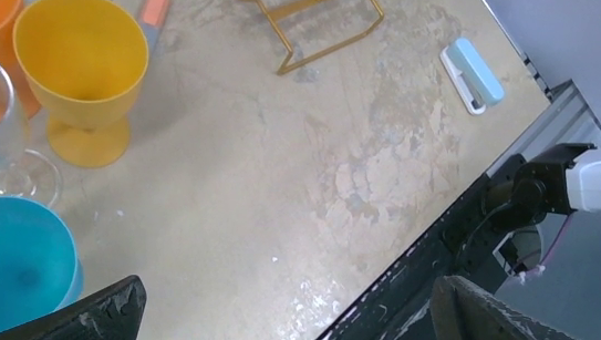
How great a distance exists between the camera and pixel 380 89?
2.078ft

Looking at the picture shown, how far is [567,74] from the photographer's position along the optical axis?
30.35 inches

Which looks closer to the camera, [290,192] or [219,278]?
[219,278]

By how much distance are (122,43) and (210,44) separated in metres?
0.188

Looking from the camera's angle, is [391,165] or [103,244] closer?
[103,244]

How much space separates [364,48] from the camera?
641 mm

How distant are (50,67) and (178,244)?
0.199 metres

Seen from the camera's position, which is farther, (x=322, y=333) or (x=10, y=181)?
(x=322, y=333)

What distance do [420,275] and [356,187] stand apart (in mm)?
134

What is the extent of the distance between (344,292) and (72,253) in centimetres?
31.3

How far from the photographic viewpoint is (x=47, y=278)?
39.4 centimetres

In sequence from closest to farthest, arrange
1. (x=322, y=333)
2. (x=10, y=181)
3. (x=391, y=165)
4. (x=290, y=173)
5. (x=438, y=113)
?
(x=10, y=181)
(x=322, y=333)
(x=290, y=173)
(x=391, y=165)
(x=438, y=113)

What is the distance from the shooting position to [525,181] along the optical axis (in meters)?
0.532

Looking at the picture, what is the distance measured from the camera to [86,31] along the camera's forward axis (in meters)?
0.380

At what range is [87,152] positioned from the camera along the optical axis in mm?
476

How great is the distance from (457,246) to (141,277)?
0.384 meters

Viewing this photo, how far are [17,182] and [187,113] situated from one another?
0.576ft

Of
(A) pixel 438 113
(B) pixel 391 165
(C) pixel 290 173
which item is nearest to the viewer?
(C) pixel 290 173

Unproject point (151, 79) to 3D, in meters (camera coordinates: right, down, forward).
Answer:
(-0.158, -0.096, 0.523)

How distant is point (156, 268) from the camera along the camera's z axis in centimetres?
47.2

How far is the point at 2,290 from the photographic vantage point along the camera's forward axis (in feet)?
1.191

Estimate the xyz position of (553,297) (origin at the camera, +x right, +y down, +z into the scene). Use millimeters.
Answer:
(358, 179, 641)

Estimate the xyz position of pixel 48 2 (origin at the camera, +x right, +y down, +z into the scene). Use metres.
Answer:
(-0.172, -0.114, 0.341)
